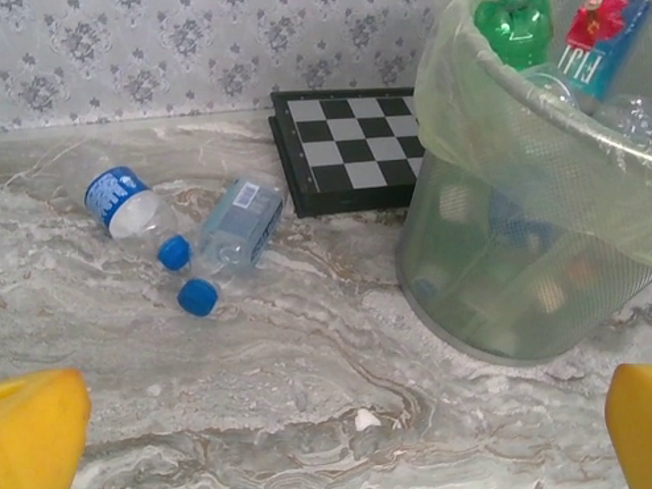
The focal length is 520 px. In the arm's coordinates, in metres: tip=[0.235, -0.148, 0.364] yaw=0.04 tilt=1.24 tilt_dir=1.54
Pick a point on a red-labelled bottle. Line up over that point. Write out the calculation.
Red-labelled bottle: at (598, 27)
Spot straight below the gripper: below the picture
Error right in the picture: about 0.229 m
Error up in the picture: about 0.364 m
Picture right, in the arm's axes = (cos(yaw), sin(yaw)) = (cos(0.04), sin(0.04)) = (0.999, 0.040)
Picture up, in the arm's axes = (-sin(yaw), cos(yaw)) = (-0.040, 0.999)
Move = error right * picture right + error up * picture up = 0.229 * (0.999, 0.040) + 0.364 * (-0.040, 0.999) = (0.214, 0.373) m
New position = tip + move = (0.235, -0.148) + (0.214, 0.373) = (0.449, 0.225) m
Distance to move = sqrt(0.214^2 + 0.373^2) = 0.430 m
Already lined up (within 0.02 m)? 0.430 >= 0.02, so no
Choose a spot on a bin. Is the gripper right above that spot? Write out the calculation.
Bin: at (543, 267)
Spot straight below the gripper: below the picture
Error right in the picture: about 0.183 m
Error up in the picture: about 0.195 m
Picture right, in the arm's axes = (cos(yaw), sin(yaw)) = (cos(0.04), sin(0.04)) = (0.999, 0.040)
Picture up, in the arm's axes = (-sin(yaw), cos(yaw)) = (-0.040, 0.999)
Move = error right * picture right + error up * picture up = 0.183 * (0.999, 0.040) + 0.195 * (-0.040, 0.999) = (0.175, 0.202) m
New position = tip + move = (0.235, -0.148) + (0.175, 0.202) = (0.410, 0.054) m
Distance to move = sqrt(0.175^2 + 0.202^2) = 0.267 m
Lined up (within 0.02 m)? 0.267 >= 0.02, so no
